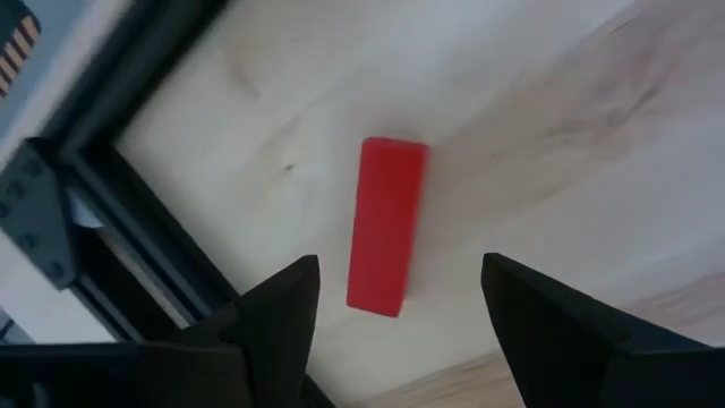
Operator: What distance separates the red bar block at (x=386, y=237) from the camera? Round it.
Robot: 15cm
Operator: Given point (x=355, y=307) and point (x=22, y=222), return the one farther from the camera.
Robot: Point (x=22, y=222)
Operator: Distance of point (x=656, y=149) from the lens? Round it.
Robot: 13cm
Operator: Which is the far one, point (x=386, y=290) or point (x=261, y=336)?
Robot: Point (x=386, y=290)
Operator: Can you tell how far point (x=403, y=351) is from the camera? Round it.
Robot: 19cm
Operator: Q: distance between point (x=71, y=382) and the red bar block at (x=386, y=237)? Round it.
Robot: 12cm
